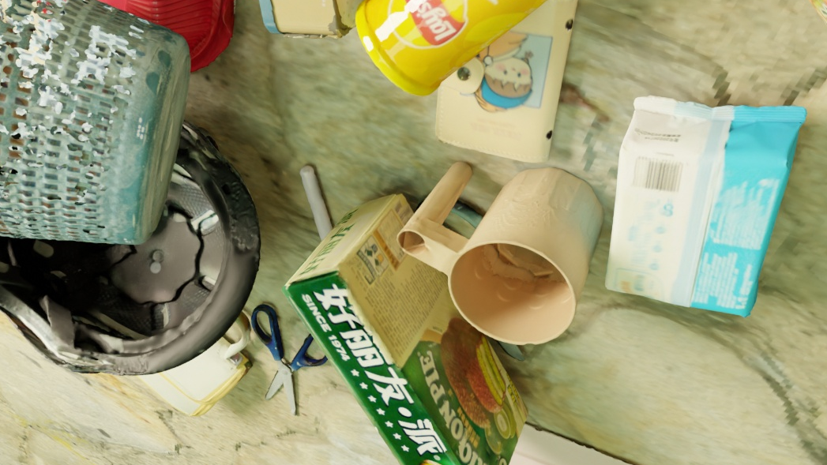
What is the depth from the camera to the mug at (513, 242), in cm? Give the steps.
Edges: (397, 235), (599, 235)
Physical size across the view ~ 14.1 cm
Apparent size = 599 - 397 = 202 px
Focal length ~ 720 px
Depth = focal length * physical size / apparent size = 720 * 14.1 / 202 = 50.3 cm
